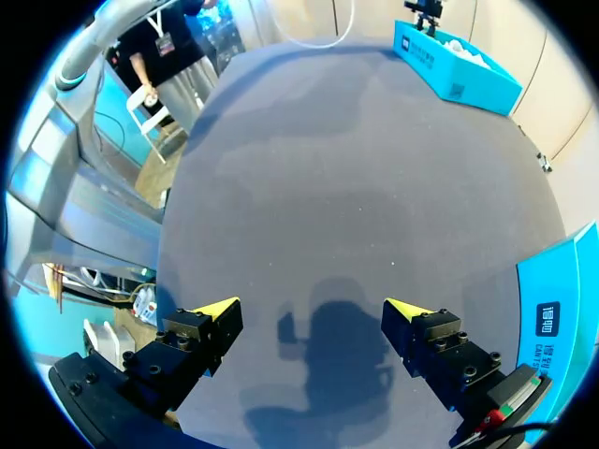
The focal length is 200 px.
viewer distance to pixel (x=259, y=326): 23 cm.
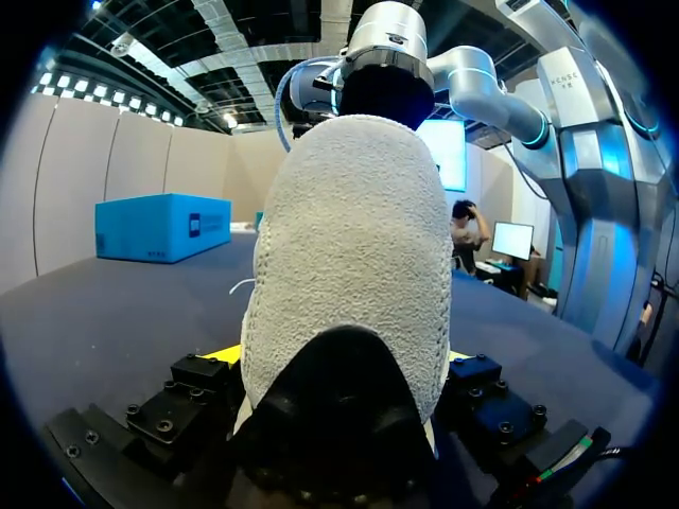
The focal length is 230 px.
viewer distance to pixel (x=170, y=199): 33 cm.
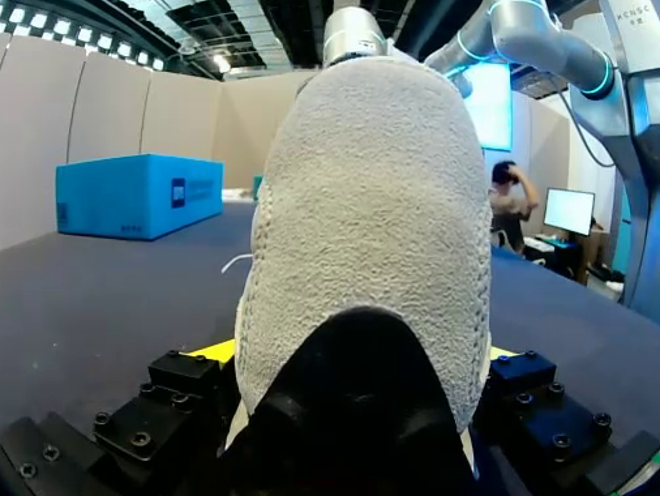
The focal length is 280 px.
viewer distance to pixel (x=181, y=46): 392 cm.
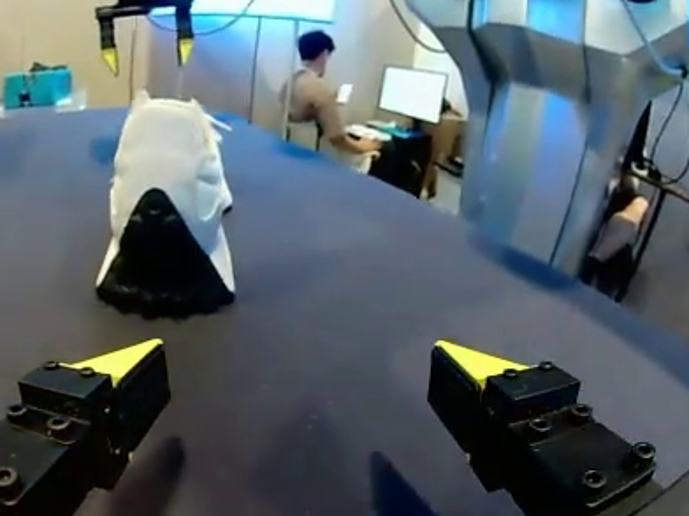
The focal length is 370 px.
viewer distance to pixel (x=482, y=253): 37 cm.
